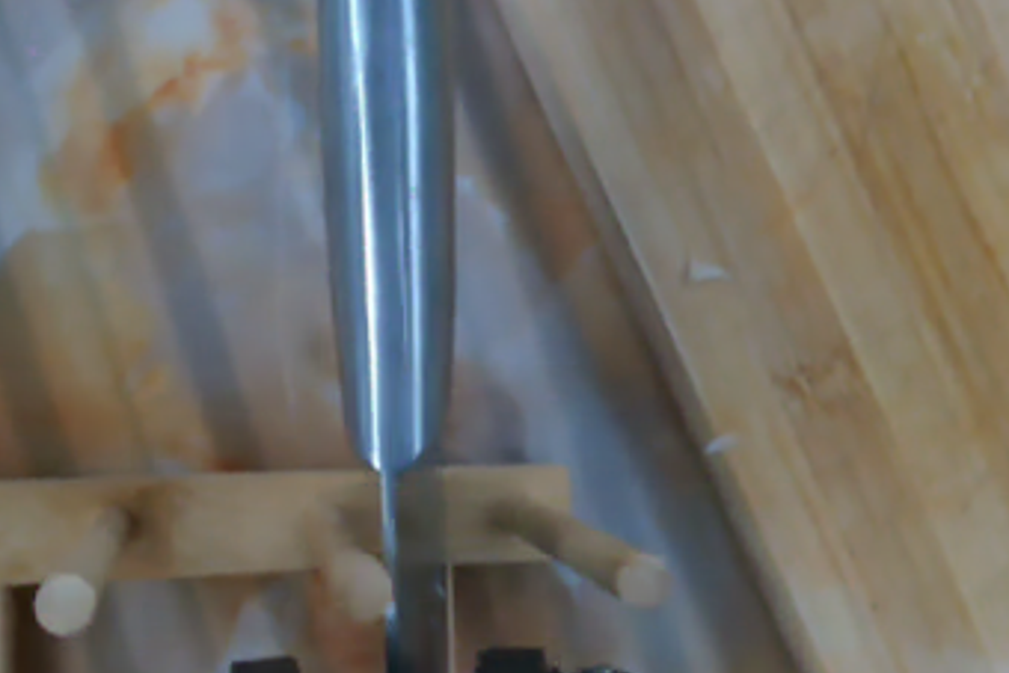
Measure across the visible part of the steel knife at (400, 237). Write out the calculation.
Physical size ≈ 2.0 cm
Edge pixels: (330, 240), (452, 236)
Size in the image = √((452 − 330)² + (240 − 236)²) = 122 px
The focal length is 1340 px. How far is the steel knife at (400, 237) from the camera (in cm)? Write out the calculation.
Distance from the camera = focal length × physical size / size in the image = 1340 × 2.0 / 122 = 22.0 cm
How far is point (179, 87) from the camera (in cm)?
30.8
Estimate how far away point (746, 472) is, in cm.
30.5
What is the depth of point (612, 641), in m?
0.32
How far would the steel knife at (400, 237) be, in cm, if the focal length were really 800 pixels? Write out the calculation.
Distance from the camera = focal length × physical size / size in the image = 800 × 2.0 / 122 = 13.1 cm
